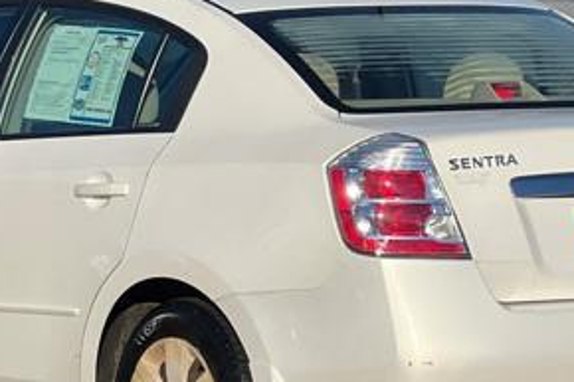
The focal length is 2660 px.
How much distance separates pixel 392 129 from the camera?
7216mm

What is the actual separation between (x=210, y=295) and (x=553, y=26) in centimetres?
159

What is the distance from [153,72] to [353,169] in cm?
103

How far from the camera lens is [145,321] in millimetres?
7641

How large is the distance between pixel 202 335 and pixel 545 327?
959 millimetres

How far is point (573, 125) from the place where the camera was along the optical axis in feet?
24.1

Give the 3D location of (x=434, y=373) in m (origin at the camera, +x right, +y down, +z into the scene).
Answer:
(0.39, 0.48, 6.98)

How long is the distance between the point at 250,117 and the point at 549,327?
42.0 inches

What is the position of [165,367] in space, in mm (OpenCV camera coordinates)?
(-347, 502, 7574)

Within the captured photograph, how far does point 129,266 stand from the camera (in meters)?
7.64

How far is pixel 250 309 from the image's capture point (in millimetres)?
7253

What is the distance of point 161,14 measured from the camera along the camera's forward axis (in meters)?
7.98

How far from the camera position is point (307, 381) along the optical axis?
7124 mm

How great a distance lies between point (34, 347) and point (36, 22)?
41.3 inches

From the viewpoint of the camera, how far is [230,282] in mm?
7311

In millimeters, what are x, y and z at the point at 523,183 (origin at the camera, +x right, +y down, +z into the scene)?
(636, -21, 7192)

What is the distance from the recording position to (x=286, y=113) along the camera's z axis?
24.5ft

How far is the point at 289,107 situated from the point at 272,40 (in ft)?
1.09
